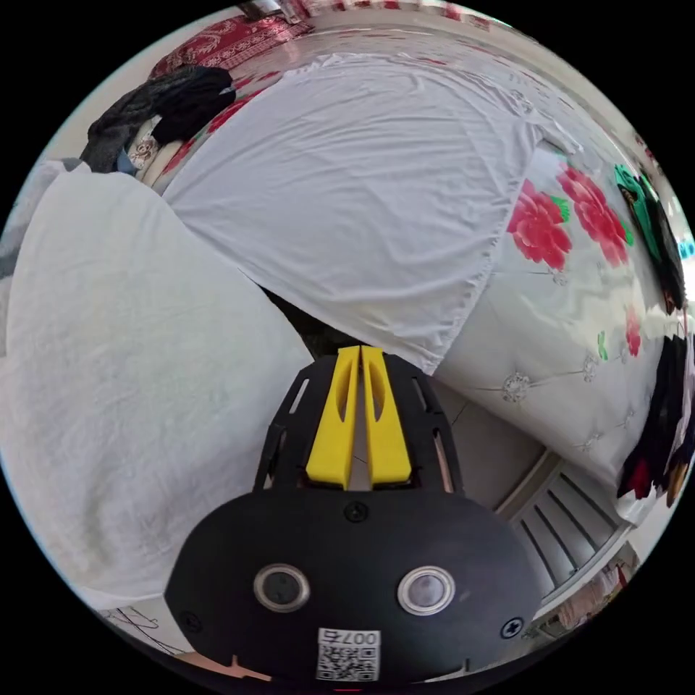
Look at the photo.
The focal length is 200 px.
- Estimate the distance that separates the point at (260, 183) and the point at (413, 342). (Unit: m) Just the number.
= 0.274
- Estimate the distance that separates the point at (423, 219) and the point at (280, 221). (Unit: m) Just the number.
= 0.155
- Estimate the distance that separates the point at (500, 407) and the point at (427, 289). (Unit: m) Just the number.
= 0.155
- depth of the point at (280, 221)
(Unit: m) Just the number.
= 0.196
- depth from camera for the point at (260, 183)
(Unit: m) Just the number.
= 0.196
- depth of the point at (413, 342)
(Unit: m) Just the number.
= 0.184
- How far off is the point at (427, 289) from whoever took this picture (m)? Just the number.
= 0.171
